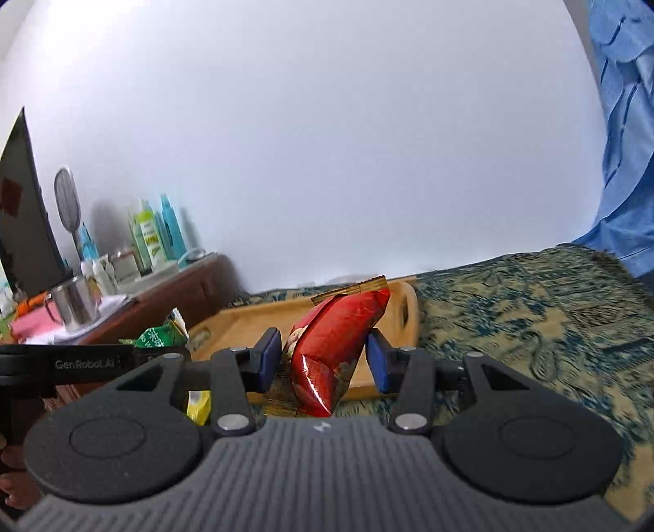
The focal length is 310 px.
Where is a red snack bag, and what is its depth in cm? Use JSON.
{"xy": [335, 344], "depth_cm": 12.3}
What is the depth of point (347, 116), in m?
0.593
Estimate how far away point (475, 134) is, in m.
0.524
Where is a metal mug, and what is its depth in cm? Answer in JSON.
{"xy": [76, 307], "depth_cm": 43.0}
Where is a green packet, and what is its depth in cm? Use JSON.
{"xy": [162, 334], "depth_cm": 19.8}
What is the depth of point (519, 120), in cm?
48.2
